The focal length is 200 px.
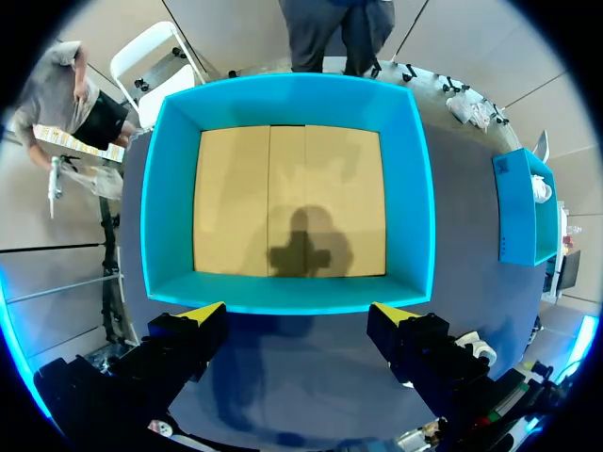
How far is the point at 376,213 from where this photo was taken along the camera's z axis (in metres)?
0.339

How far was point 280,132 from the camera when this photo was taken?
336 mm

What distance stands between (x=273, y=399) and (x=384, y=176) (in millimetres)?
544

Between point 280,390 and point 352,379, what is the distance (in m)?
0.165

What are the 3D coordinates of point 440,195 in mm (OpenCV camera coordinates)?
(304, -76, 347)

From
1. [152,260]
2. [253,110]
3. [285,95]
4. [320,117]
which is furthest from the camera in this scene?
[320,117]

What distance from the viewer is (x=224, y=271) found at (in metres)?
0.335

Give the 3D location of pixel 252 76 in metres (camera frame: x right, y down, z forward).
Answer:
(-0.064, -0.208, 0.205)

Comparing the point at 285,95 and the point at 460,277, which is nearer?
the point at 285,95

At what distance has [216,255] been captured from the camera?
0.335 metres

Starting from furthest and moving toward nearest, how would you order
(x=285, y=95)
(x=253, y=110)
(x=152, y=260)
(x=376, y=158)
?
1. (x=376, y=158)
2. (x=253, y=110)
3. (x=285, y=95)
4. (x=152, y=260)

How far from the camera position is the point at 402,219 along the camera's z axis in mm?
277

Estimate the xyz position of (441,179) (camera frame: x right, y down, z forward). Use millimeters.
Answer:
(312, -113, 347)

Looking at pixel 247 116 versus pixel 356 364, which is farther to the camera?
pixel 356 364

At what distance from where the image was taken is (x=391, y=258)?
317mm

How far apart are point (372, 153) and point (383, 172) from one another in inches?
1.64

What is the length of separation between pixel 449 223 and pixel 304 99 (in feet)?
1.253

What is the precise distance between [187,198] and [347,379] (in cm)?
49.7

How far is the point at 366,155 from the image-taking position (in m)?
0.338

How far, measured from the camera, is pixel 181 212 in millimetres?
295

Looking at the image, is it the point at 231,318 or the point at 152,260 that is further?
the point at 231,318

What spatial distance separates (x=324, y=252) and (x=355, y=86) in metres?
0.270

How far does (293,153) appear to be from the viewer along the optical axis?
1.106 feet
